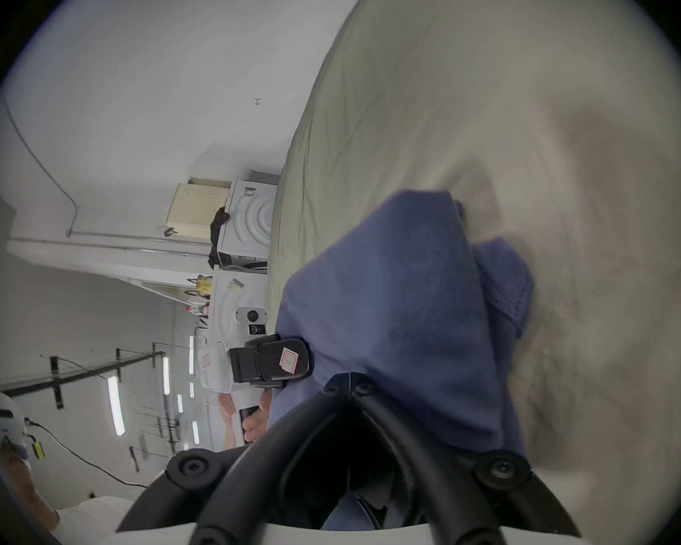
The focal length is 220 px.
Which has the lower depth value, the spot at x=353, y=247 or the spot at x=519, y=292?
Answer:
the spot at x=519, y=292
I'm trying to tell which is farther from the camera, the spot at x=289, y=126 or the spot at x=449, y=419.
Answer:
the spot at x=289, y=126
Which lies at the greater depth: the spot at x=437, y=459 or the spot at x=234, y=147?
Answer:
the spot at x=234, y=147
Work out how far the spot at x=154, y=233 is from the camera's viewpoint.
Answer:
181.1 centimeters
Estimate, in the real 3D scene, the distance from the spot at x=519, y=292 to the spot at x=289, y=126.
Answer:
141.3 centimeters
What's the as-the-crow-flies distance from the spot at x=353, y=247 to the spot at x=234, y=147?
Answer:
157.7 centimeters
